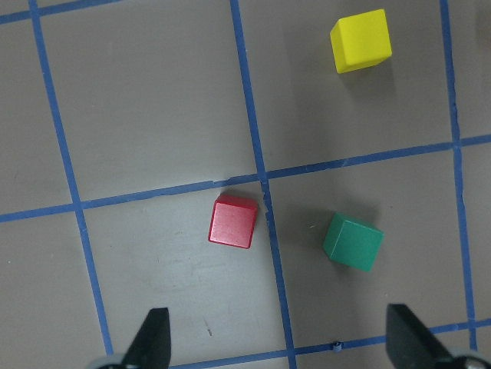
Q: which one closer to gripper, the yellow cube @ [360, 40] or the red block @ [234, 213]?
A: red block
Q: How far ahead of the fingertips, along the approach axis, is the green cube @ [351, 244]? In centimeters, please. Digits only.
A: 24.0
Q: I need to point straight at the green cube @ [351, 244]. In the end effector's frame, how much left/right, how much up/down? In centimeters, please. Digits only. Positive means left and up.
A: [-10.6, -3.4]
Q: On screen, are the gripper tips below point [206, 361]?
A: no
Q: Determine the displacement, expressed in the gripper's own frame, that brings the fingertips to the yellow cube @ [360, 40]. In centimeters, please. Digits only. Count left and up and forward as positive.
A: [-10.8, 18.8, 23.7]
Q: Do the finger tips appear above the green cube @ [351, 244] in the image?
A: no
